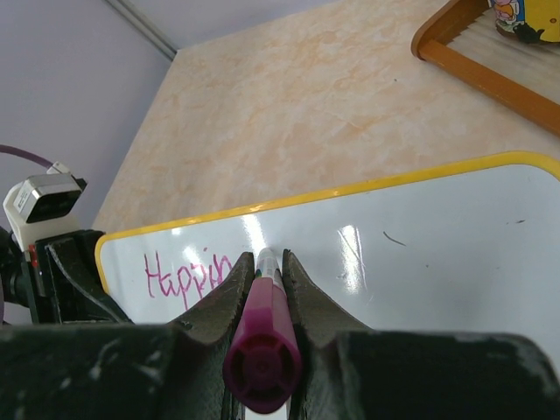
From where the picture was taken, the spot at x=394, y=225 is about 17.8 cm away.
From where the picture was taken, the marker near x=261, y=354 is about 7.0 cm away.
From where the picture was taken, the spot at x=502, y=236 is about 15.5 cm away.
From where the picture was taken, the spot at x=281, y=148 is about 49.8 cm away.
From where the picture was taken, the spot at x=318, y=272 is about 20.7 cm away.
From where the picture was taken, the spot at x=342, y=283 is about 20.0 cm away.
